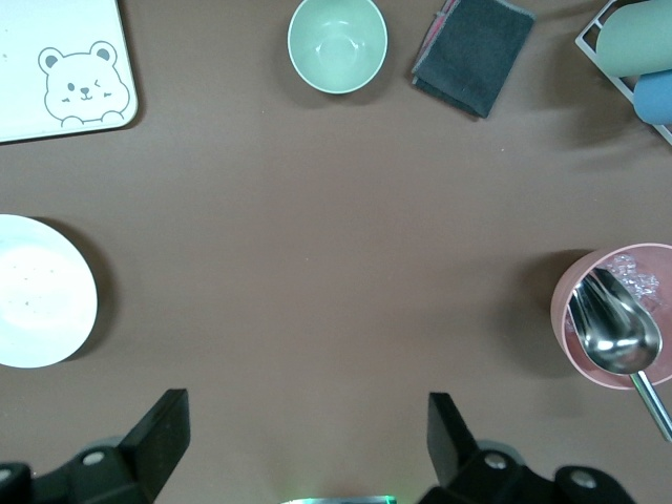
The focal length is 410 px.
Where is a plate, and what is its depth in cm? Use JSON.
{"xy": [47, 286], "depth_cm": 59.8}
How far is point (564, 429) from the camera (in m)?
0.65
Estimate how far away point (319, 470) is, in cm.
66.5
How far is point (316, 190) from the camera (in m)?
0.57
